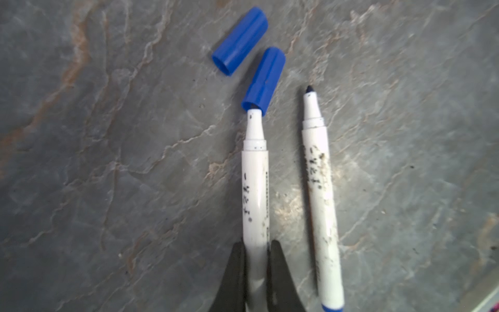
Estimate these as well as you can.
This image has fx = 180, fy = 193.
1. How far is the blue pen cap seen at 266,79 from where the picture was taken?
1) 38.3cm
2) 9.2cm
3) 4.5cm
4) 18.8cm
2) 9.2cm
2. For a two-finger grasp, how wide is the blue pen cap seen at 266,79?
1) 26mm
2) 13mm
2) 13mm
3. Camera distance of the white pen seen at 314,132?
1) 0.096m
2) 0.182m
1) 0.096m
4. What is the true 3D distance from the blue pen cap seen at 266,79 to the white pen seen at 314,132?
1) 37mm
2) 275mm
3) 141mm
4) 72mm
1) 37mm
